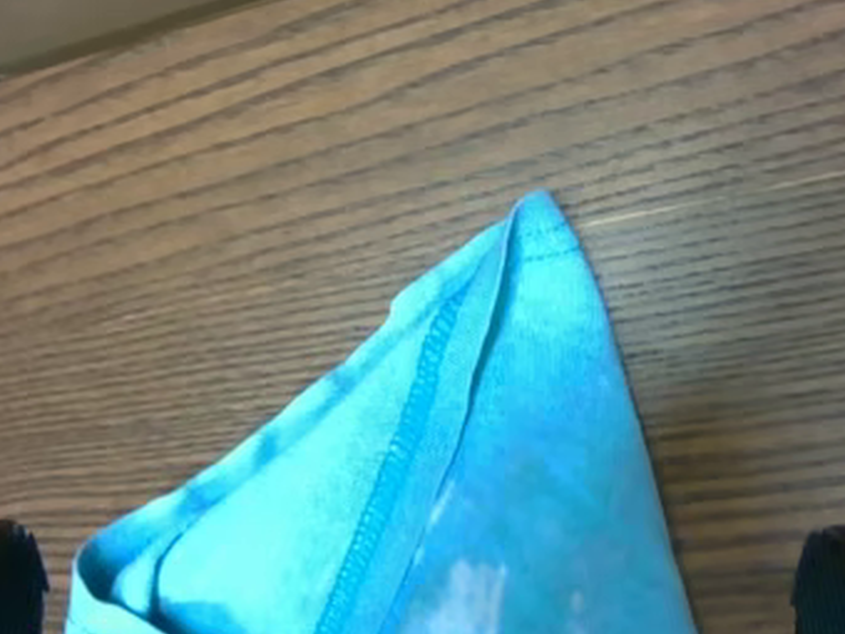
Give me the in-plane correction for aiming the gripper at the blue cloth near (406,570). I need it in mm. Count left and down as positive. 3, 79
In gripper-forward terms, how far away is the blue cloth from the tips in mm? 79
